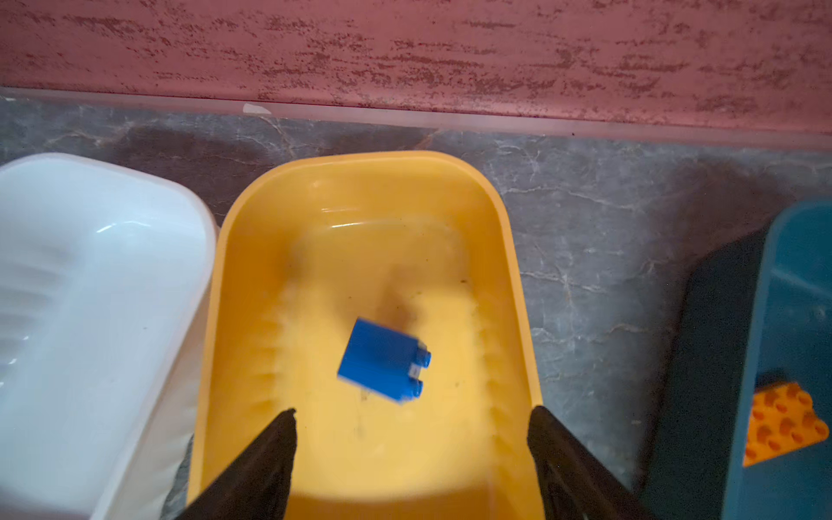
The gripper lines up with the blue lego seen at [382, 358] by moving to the left.
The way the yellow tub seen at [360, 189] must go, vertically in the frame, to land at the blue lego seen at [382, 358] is down.
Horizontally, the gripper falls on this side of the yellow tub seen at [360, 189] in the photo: right
